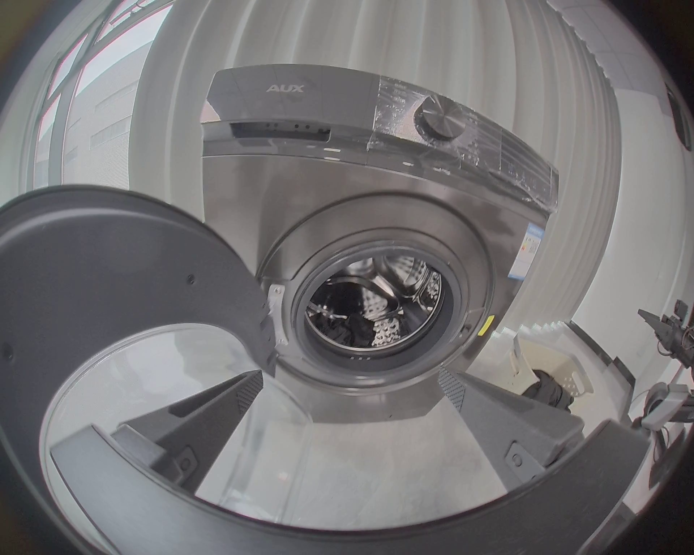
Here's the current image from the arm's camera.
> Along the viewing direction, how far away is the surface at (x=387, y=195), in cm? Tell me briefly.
Along the camera's viewing axis, the surface at (x=387, y=195) is 21.8 cm out.
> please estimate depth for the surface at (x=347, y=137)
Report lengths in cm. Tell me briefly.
From where the picture was taken, the surface at (x=347, y=137) is about 17.8 cm away.
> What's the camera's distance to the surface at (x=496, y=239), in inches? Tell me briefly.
From the viewpoint of this photo, the surface at (x=496, y=239) is 9.9 in away.
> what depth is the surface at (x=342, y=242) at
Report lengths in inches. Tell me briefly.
The surface at (x=342, y=242) sits 9.9 in from the camera.
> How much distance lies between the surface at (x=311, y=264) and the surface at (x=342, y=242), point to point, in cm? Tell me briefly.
Between the surface at (x=311, y=264) and the surface at (x=342, y=242), the distance is 5.5 cm.
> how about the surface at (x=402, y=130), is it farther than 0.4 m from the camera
No.
